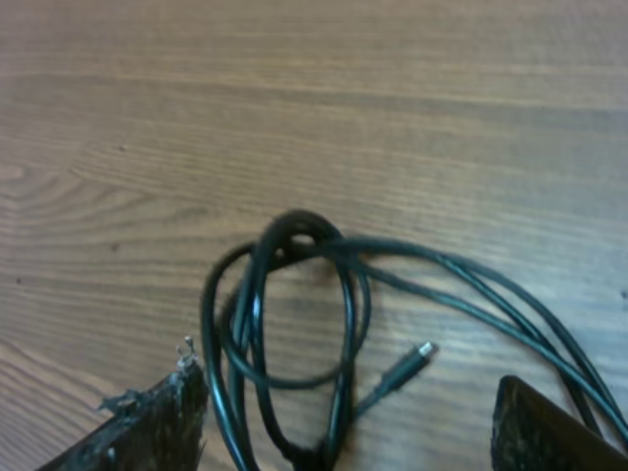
What's the distance to the spot at [130, 156] from the camera position?
34.7 cm.
I want to know how far the spot at [146, 167] is from the camera.
33.7 cm.
Need to know the nearer one: the spot at [625, 149] or the spot at [82, 207].
The spot at [625, 149].
From this vantage point, how far off is the spot at [144, 250]?
31.2 cm.
quick check: the spot at [304, 14] or the spot at [460, 436] closer to cam?
The spot at [460, 436].
How far off is the spot at [460, 436] from the spot at [304, 14]?
28.6 cm.
